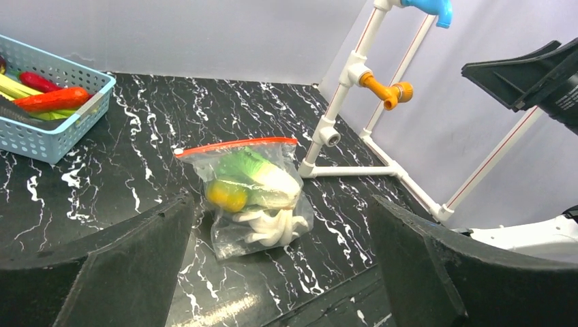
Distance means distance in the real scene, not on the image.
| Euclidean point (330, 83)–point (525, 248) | 85.5 centimetres |
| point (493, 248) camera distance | 8.2 centimetres |
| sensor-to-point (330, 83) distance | 119.7 centimetres |
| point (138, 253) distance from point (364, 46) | 56.6 centimetres |
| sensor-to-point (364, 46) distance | 55.8 centimetres |
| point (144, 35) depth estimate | 73.9 centimetres |
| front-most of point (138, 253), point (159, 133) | Point (138, 253) |
